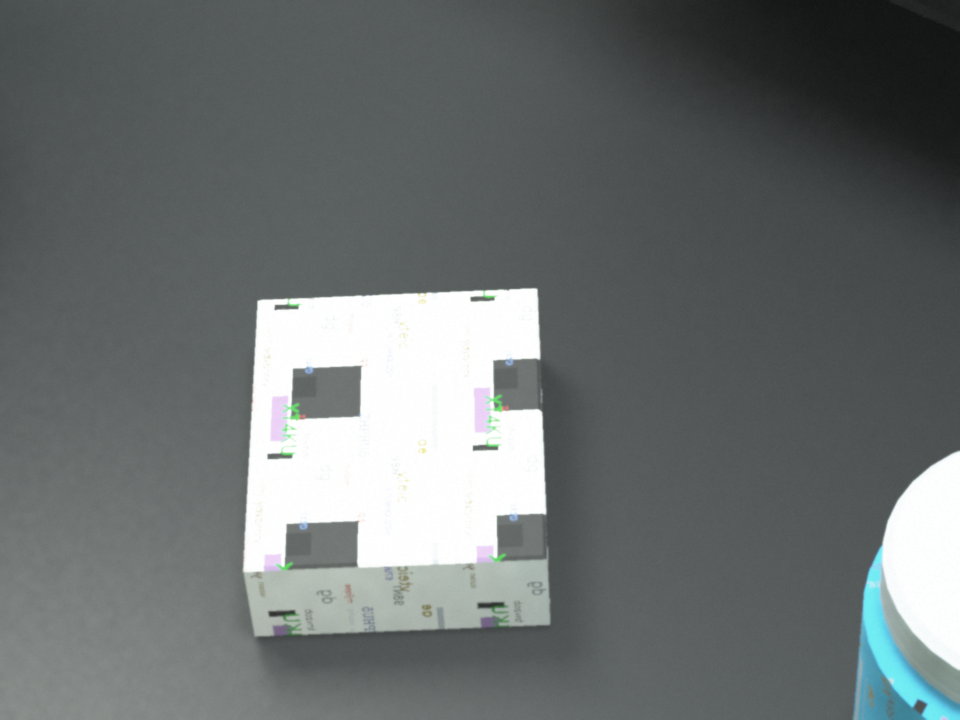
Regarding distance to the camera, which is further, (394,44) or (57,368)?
(394,44)

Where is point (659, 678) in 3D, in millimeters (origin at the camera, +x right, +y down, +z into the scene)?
(44, 78, 690)

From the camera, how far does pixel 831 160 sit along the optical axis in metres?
0.810

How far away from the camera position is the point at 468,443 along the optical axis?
2.322 feet

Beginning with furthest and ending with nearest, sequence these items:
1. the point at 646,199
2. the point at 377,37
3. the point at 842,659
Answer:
1. the point at 377,37
2. the point at 646,199
3. the point at 842,659

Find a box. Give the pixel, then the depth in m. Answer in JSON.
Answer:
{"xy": [397, 465], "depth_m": 0.704}

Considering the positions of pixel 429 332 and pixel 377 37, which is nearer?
pixel 429 332

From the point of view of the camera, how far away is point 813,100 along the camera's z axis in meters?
0.828

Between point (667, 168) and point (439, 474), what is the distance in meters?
0.152

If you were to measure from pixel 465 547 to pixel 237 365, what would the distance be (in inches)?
4.40

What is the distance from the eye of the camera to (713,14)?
0.856 metres

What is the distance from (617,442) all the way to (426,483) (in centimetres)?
6.6

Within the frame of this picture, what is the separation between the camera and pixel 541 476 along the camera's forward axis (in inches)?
27.54

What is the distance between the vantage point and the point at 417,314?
0.739m

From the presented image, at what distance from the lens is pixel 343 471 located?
2.308ft

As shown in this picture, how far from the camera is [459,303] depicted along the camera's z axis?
0.741 m

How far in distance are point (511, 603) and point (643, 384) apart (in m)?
0.088

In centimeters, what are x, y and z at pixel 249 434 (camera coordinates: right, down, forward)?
(-6.1, 2.0, 75.0)
